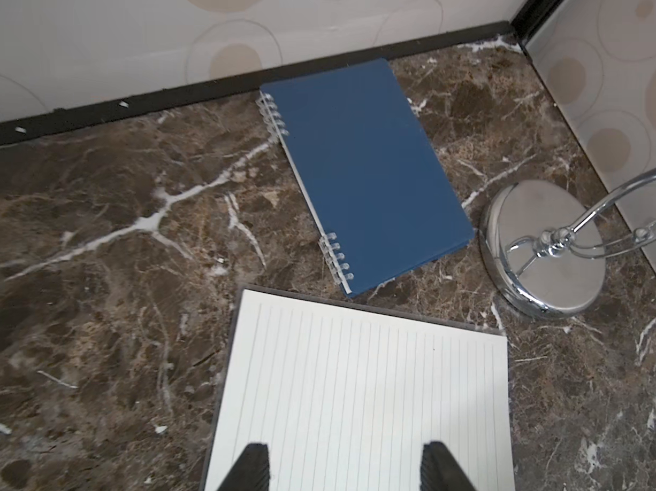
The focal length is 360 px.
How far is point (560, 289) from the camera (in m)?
0.364
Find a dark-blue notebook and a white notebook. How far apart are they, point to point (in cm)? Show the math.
Dark-blue notebook: at (381, 199), depth: about 35.4 cm
White notebook: at (349, 386), depth: about 30.4 cm
Gap across the image: about 15.9 cm
Depth gap = 35.4 - 30.4 = 5.0 cm
Straight-line distance = sqrt(gap across the image^2 + depth gap^2) = sqrt(15.9^2 + 5.0^2) = 16.7 cm
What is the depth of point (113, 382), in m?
0.260
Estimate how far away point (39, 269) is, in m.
0.267
